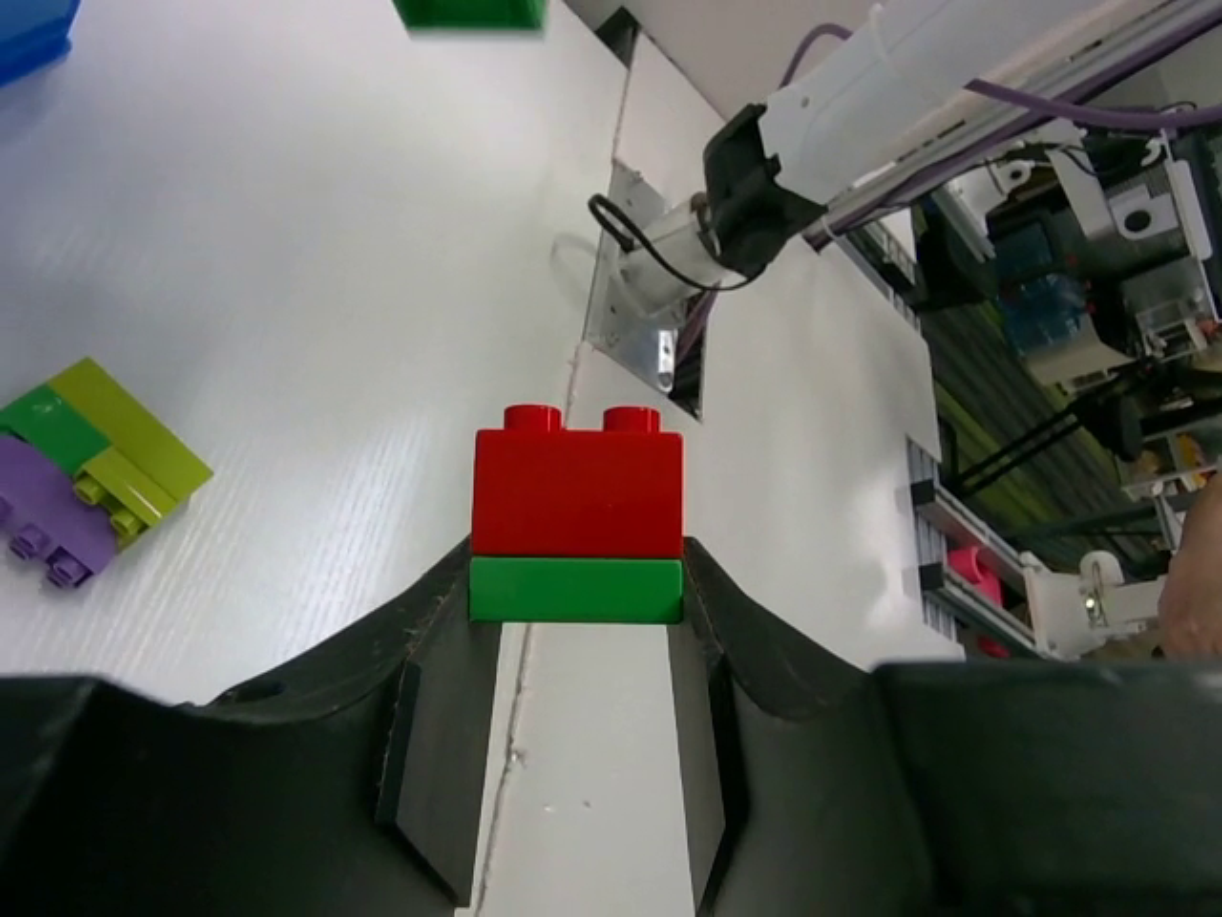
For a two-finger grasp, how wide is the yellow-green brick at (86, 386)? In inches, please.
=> I'd estimate 0.7 inches.
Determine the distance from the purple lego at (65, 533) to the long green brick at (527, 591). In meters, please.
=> Somewhere around 0.237 meters.
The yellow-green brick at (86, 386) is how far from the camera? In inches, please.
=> Depth: 11.1 inches.
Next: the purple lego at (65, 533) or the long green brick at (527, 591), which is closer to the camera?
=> The nearer one is the long green brick.
